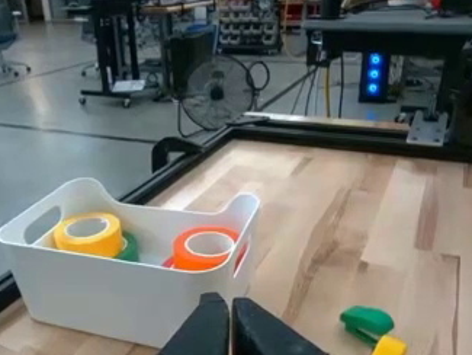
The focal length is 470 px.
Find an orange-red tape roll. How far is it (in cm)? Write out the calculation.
Pixel: (202, 246)
Opposite edges: (173, 248), (233, 248)
Size in the image = 233 - 173 = 60 px
Real size ≈ 5.1 cm
Depth = focal length * real size / size in the image = 470 * 5.1 / 60 = 40.0 cm
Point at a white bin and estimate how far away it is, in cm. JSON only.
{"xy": [118, 300], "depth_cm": 35.1}
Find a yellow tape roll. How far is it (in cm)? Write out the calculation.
Pixel: (86, 234)
Opposite edges: (54, 234), (121, 234)
Size in the image = 121 - 54 = 67 px
Real size ≈ 6.2 cm
Depth = focal length * real size / size in the image = 470 * 6.2 / 67 = 43.5 cm
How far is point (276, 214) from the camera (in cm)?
56.3
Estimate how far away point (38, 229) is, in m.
0.427
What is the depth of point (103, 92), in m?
4.480
